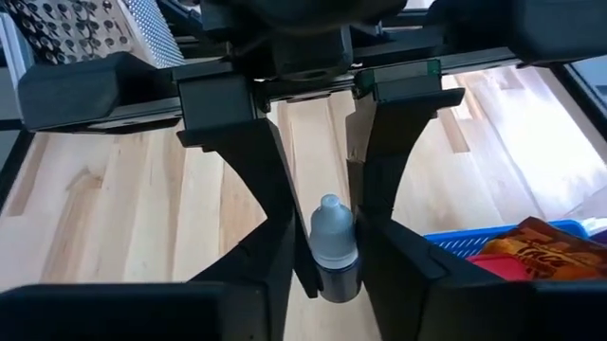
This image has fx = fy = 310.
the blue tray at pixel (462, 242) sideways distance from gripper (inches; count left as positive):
-5.0
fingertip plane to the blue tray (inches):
5.1
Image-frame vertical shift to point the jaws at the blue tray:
down
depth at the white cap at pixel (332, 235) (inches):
4.1
